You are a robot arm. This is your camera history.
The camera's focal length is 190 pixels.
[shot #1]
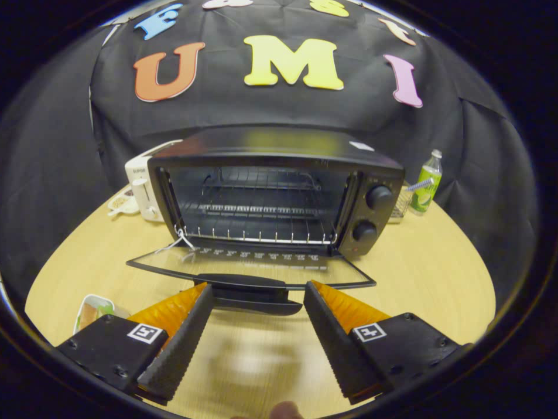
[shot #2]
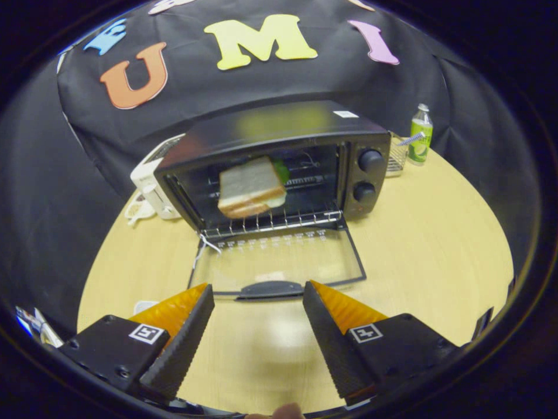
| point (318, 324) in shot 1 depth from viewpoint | 10.2 centimeters. |
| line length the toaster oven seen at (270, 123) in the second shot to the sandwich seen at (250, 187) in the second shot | 11.5 centimeters. |
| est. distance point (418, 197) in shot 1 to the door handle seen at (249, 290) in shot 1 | 51.6 centimeters. |
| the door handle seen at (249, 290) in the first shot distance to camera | 14.4 centimeters. |
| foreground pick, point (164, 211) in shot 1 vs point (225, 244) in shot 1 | Point (164, 211) in shot 1. |
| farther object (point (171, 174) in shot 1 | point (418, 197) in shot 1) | Point (418, 197) in shot 1. |
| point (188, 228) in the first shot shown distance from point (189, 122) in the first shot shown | 48.8 centimeters. |
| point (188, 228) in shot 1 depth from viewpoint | 29.4 centimeters. |
